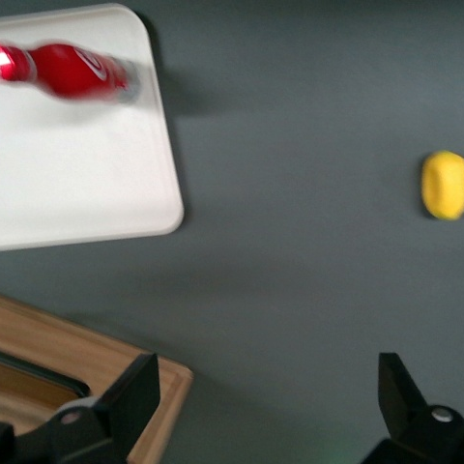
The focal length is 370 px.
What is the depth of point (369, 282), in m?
0.513
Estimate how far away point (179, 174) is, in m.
0.473
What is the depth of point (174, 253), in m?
0.506
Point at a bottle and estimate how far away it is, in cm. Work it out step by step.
Position in the image: (67, 72)
Edges: (56, 96), (59, 44)
Size in the image = sqrt((59 - 56)^2 + (96 - 44)^2) = 52 px
Real size: about 4.3 cm
Distance from the camera = focal length * real size / size in the image = 370 * 4.3 / 52 = 30.6 cm
